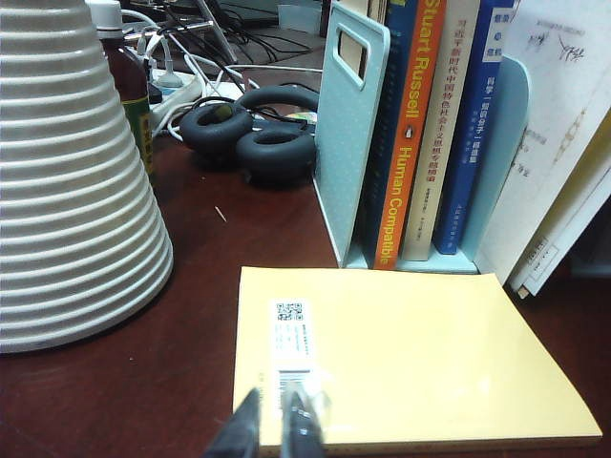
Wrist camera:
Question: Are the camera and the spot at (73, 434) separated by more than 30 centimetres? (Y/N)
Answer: N

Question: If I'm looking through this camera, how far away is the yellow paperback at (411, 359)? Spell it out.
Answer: twenty-six centimetres

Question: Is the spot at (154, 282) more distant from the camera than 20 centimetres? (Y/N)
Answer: Y

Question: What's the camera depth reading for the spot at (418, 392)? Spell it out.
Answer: twenty-four centimetres

